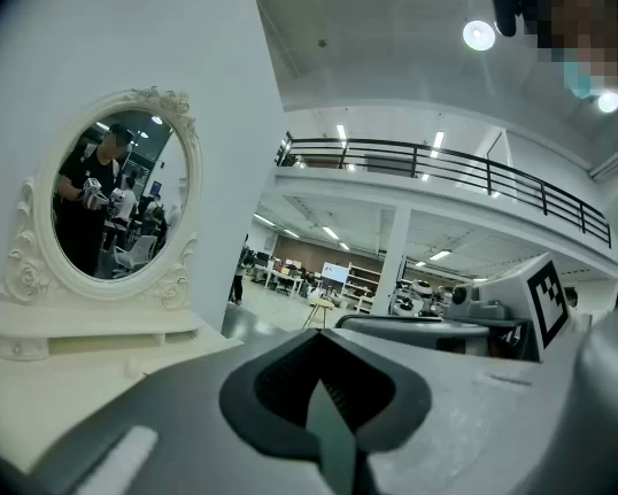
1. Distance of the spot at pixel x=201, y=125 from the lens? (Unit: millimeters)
535 millimeters
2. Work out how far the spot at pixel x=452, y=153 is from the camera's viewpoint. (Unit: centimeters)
219.2 centimeters
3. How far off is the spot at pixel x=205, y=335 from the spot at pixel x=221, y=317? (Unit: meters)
0.265 meters
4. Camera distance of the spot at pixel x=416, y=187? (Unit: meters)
2.156 meters
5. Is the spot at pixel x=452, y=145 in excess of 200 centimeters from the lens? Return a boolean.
true
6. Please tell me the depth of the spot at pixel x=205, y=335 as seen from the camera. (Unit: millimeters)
658 millimeters
